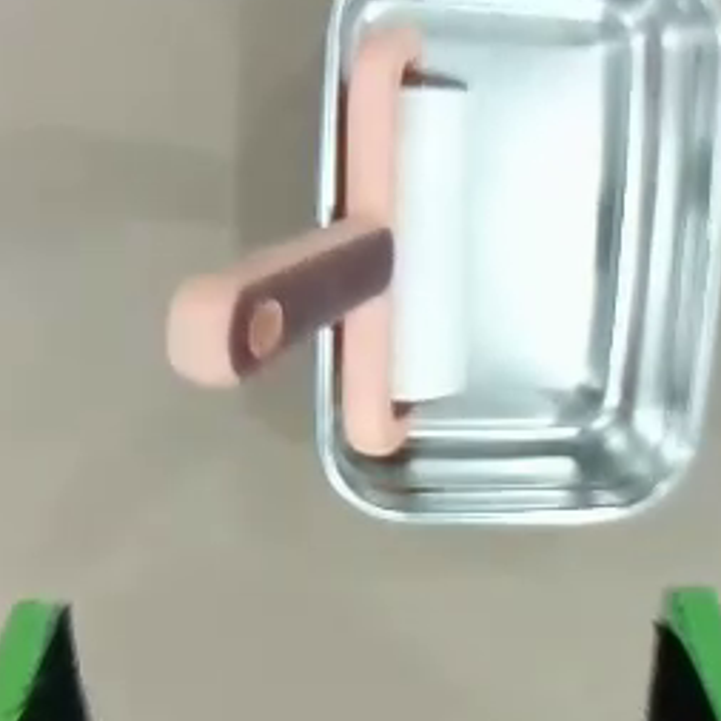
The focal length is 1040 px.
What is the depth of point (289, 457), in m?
0.383
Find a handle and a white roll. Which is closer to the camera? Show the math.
Handle: at (235, 317), depth: about 20.7 cm
White roll: at (431, 112), depth: about 30.9 cm
Depths: 20.7 < 30.9
Closer to the camera: handle
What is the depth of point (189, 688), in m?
0.404
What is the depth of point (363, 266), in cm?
27.7
